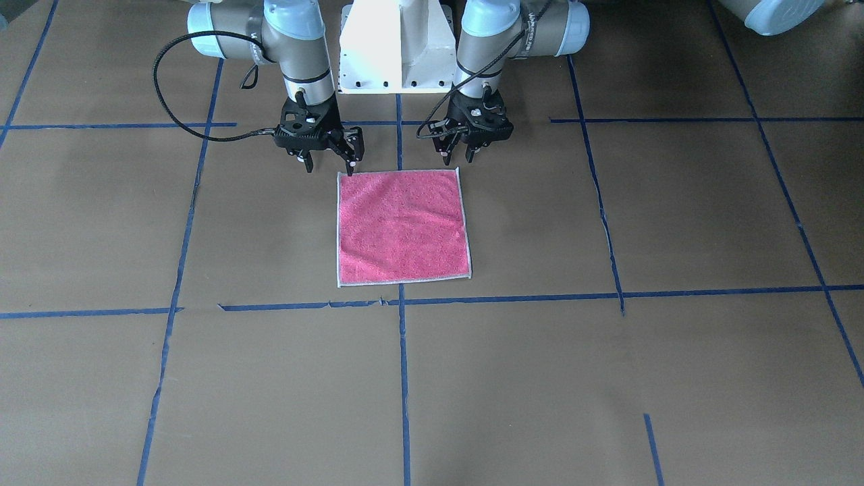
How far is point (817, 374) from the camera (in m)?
0.81
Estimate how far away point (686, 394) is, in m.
0.79
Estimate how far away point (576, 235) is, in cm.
90.4
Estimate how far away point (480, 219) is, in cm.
91.1
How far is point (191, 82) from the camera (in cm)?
101.6
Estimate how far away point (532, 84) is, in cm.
106.0
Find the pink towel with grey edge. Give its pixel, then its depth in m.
(395, 226), 0.888 m
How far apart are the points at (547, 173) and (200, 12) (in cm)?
66.6
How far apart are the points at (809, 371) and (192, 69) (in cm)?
134.8
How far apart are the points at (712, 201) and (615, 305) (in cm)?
32.8
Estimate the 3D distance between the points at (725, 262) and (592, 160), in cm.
32.1
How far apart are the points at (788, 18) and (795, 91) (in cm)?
44.8
